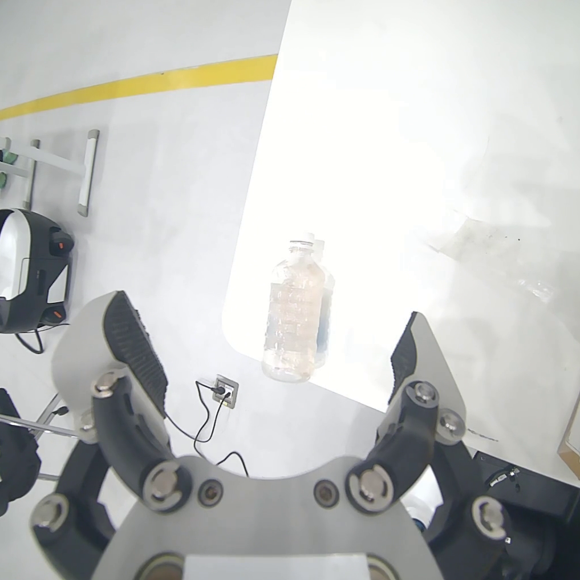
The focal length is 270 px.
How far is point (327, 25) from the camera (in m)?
0.337
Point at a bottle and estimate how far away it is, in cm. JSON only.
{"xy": [297, 278], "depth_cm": 35.2}
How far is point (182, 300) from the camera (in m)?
1.249
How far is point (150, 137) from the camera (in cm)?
130.5
